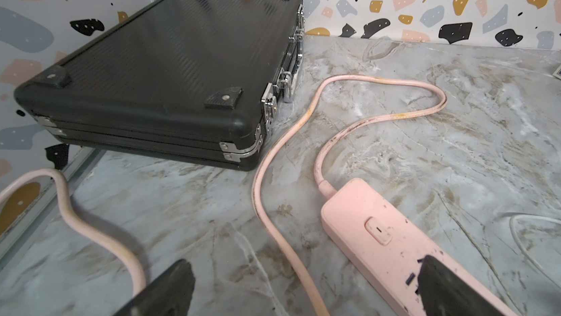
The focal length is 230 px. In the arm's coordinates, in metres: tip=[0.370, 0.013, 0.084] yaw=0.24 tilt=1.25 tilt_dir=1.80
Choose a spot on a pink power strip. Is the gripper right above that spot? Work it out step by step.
Pink power strip: pixel (384, 244)
Spot straight below the gripper: (302, 308)
Gap right in the picture ≈ 0.053 m
Gap up in the picture ≈ 0.026 m
Picture right, in the arm's axes = (cos(yaw), sin(yaw)) = (cos(0.24), sin(0.24)) = (0.971, 0.238)
Picture up, in the arm's axes = (-sin(yaw), cos(yaw)) = (-0.238, 0.971)
Move = gap right × picture right + gap up × picture up = 0.053 × (0.971, 0.238) + 0.026 × (-0.238, 0.971) = (0.045, 0.038) m
New position = tip + move = (0.370, 0.013) + (0.045, 0.038) = (0.415, 0.051) m
Distance to move = √(0.045² + 0.038²) = 0.059 m
Lined up (within 0.02 m)? 0.059 ≥ 0.02, so no
